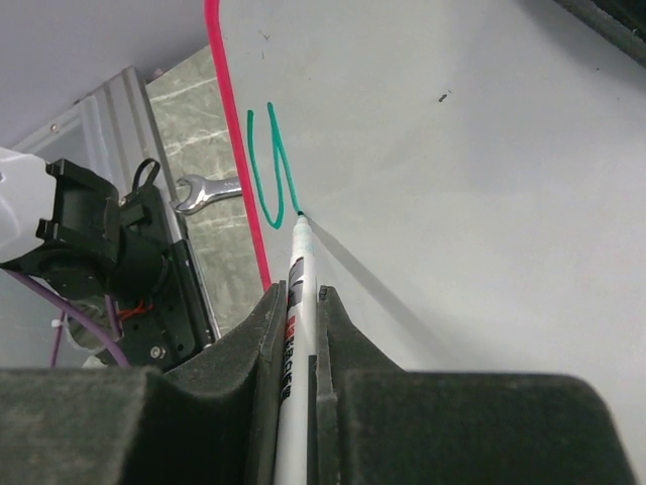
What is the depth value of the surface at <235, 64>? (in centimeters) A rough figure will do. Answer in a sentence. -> The distance from the camera to the surface at <235, 64> comes out to 16 centimeters.
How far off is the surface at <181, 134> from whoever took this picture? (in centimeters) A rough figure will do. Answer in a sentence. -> The surface at <181, 134> lies at roughly 50 centimeters from the camera.
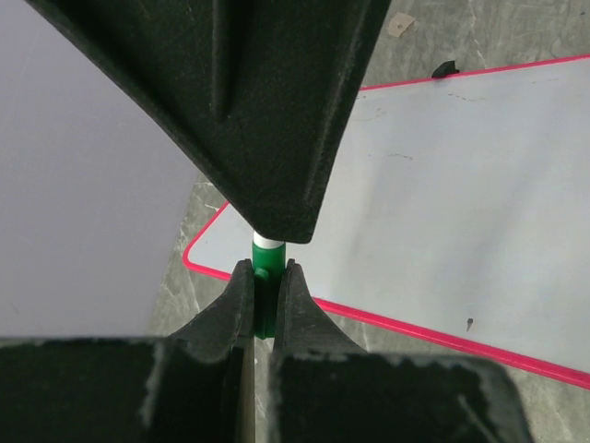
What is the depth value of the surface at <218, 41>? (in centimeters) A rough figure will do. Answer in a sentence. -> The distance from the camera to the surface at <218, 41> comes out to 7 centimeters.
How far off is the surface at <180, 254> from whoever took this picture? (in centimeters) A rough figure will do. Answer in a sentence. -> The surface at <180, 254> lies at roughly 70 centimeters from the camera.
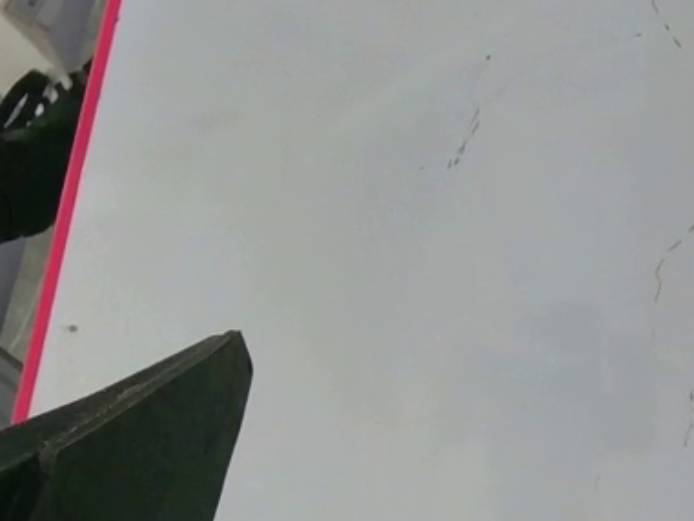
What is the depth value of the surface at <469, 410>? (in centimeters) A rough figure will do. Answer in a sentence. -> The distance from the camera to the surface at <469, 410> comes out to 30 centimeters.
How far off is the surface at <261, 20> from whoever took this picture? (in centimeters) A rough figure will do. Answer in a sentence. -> The surface at <261, 20> lies at roughly 34 centimeters from the camera.
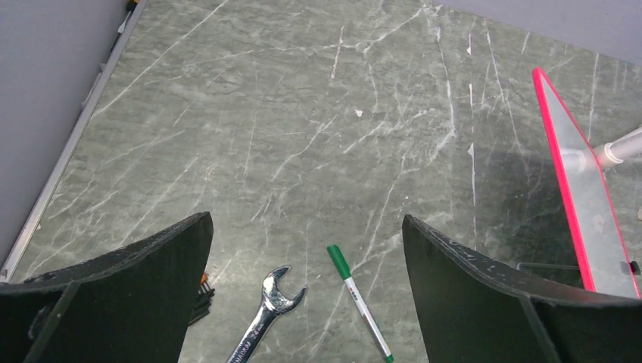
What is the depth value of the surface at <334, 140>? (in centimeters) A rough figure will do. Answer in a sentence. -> The distance from the camera to the surface at <334, 140> comes out to 44 centimeters.
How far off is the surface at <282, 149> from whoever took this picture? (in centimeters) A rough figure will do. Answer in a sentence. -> The surface at <282, 149> lies at roughly 42 centimeters from the camera.
